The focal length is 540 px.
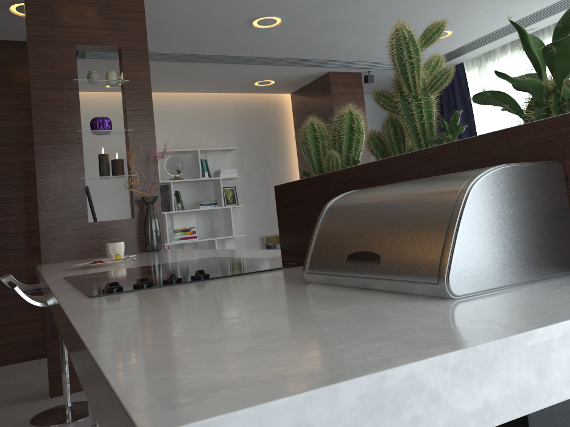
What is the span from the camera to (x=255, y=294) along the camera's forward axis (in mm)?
822

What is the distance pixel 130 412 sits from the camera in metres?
0.34

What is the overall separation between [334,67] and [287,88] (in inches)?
38.2

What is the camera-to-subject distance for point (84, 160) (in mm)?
6127

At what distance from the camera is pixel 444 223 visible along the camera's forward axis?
2.04ft

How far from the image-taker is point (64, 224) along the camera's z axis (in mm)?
3256

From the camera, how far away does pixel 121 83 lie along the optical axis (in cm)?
345

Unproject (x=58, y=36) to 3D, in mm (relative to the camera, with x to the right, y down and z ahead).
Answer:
(-1408, -1103, 3284)

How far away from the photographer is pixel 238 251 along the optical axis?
220cm

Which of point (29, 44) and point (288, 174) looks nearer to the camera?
point (29, 44)

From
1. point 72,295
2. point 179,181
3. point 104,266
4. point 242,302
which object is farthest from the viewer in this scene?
point 179,181

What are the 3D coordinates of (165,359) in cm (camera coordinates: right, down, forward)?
(-10, 12, 47)

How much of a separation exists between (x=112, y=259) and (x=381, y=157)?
168cm

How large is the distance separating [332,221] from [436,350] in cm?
47

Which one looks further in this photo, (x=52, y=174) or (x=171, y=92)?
(x=171, y=92)

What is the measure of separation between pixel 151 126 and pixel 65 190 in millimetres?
673

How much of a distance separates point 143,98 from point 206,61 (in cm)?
206

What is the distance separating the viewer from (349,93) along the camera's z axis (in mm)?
6345

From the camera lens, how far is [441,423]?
15.1 inches

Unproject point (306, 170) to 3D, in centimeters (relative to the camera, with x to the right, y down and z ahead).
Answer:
(28, -57, 697)

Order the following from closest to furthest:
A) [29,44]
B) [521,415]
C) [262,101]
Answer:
[521,415] < [29,44] < [262,101]

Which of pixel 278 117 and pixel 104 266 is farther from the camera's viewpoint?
pixel 278 117

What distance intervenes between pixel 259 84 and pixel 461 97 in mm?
2525
